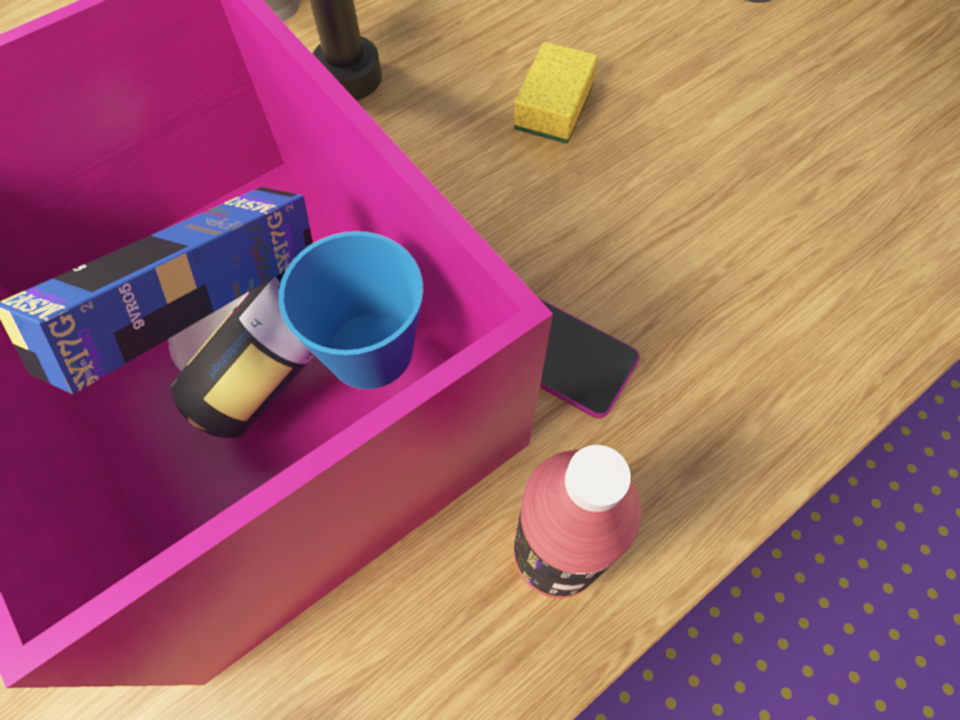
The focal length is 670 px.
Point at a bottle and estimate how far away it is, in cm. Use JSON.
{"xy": [575, 520], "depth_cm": 34.6}
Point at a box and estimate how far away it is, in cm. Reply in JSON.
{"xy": [154, 288], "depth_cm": 36.8}
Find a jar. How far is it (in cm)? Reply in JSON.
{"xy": [241, 366], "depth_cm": 47.8}
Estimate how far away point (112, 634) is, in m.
0.310
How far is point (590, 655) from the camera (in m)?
0.487
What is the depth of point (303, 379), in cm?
58.1
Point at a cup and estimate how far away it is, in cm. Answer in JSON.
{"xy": [355, 306], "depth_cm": 48.5}
